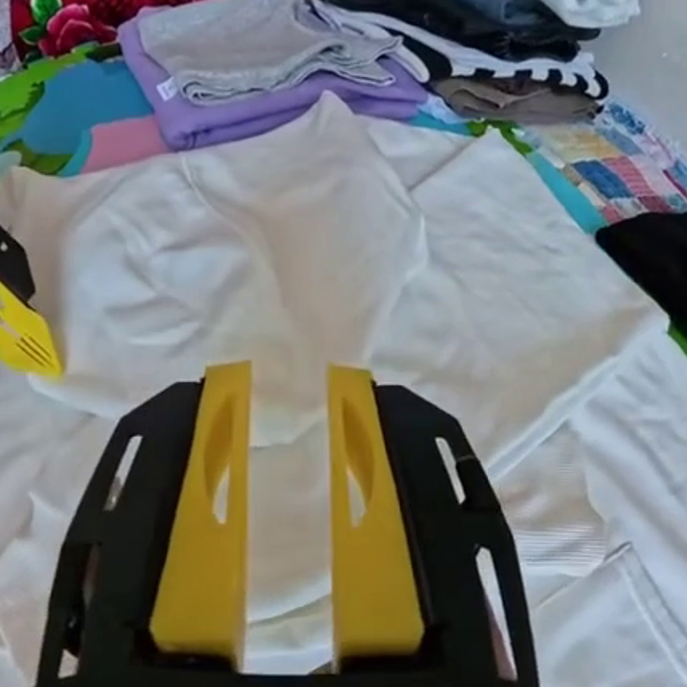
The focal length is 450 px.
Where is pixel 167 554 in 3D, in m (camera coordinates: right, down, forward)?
(-0.028, 0.034, 0.065)

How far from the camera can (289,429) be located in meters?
0.26

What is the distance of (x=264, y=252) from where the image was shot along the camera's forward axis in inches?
13.01

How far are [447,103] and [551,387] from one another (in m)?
0.41

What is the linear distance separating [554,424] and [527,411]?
0.02 metres

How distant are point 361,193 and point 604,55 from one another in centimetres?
66.8

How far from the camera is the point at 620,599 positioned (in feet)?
0.76

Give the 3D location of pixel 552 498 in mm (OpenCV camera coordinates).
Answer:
(129, 91, 250)

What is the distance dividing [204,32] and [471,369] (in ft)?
1.96

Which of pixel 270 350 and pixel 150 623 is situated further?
pixel 270 350

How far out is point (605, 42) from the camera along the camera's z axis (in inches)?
24.70

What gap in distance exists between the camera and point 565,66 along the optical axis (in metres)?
0.56

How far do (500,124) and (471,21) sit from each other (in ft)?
0.49

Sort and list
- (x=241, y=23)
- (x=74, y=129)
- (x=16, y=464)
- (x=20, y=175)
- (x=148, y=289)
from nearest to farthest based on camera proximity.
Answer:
(x=16, y=464) < (x=148, y=289) < (x=20, y=175) < (x=74, y=129) < (x=241, y=23)

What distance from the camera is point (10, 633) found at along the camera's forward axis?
0.16 metres

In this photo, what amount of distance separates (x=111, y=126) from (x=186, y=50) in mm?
150

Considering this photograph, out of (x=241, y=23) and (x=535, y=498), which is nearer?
(x=535, y=498)

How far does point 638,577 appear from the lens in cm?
24.0

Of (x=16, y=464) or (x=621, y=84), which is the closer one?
(x=16, y=464)

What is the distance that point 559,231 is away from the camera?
0.40 metres

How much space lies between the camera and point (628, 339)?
324 millimetres

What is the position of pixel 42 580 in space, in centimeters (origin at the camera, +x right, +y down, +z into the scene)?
(-15.3, 12.2, 17.8)

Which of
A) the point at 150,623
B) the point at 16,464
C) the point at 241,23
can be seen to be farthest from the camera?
the point at 241,23
